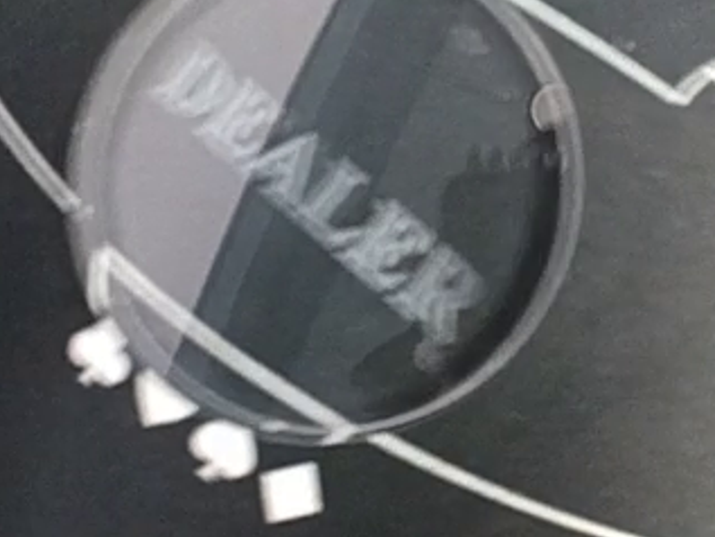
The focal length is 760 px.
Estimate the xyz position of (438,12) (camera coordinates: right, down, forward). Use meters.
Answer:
(0.009, -0.030, 0.085)

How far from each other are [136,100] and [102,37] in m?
0.017

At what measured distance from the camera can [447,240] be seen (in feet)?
0.275

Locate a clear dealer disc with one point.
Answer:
(323, 183)

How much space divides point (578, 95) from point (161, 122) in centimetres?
5.0

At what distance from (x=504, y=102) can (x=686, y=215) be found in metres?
0.026

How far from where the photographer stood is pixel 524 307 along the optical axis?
83mm

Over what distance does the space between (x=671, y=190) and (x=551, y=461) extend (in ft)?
0.118

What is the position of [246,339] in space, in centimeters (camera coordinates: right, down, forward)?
(-1.3, 0.8, 9.0)

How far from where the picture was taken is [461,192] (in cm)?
8.4

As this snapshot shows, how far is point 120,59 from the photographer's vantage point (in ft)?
0.298

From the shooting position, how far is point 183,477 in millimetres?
99

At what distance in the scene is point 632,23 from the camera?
85 mm

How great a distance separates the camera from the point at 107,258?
0.093 metres

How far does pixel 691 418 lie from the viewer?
0.278ft
